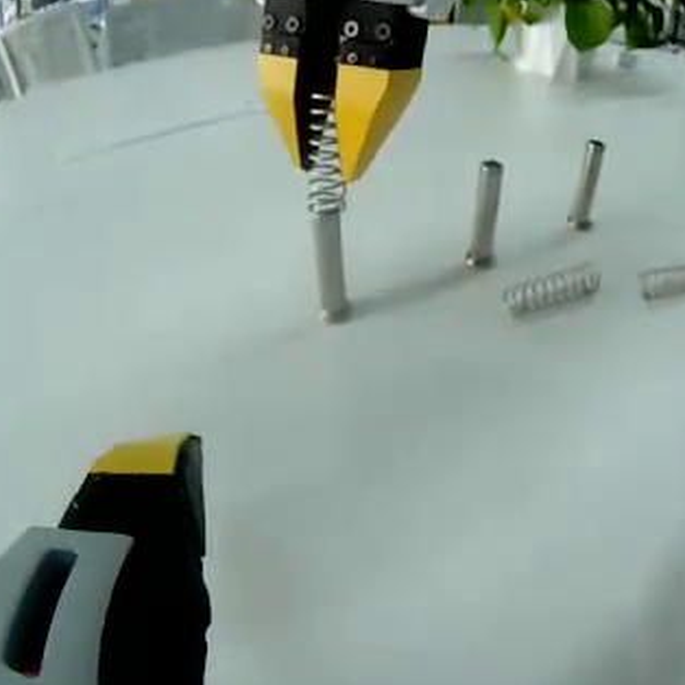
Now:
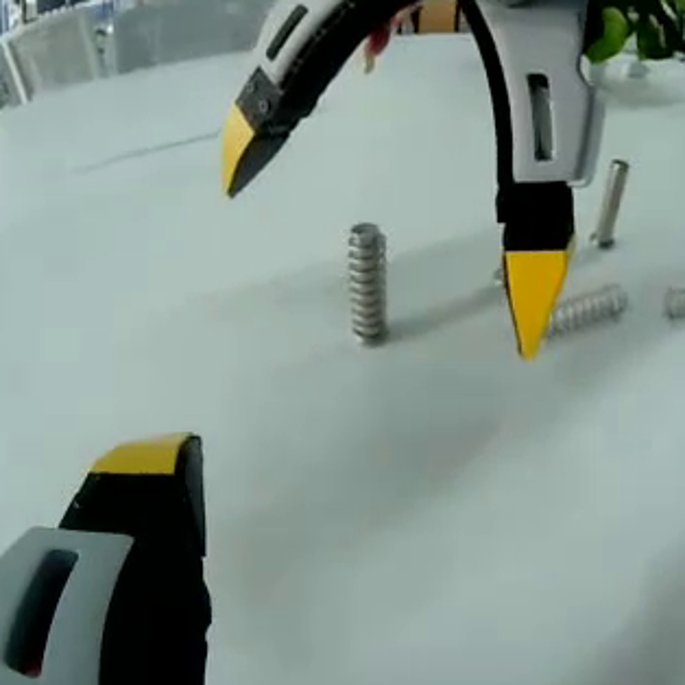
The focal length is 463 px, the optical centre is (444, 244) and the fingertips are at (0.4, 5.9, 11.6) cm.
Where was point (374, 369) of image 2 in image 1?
[352, 349]
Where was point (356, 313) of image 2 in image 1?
[323, 289]
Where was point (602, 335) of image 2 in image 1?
[575, 315]
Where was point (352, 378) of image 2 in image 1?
[332, 359]
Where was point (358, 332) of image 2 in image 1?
[330, 311]
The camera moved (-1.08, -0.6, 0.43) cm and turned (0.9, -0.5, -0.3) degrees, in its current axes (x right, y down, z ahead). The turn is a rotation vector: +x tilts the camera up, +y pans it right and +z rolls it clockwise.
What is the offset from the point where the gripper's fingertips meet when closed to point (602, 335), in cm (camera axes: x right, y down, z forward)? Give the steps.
Same point in image 1: (575, 315)
Lens distortion: too large to triangulate
Depth by eye ≈ 22.2 cm
Right of the camera ≈ 8.0 cm
Down from the camera ≈ 4.7 cm
Offset = (right, down, depth) - fingertips = (8.0, 4.7, 22.2) - (0.4, 5.9, 11.6) = (7.6, -1.2, 10.6) cm
Between the fingers? no
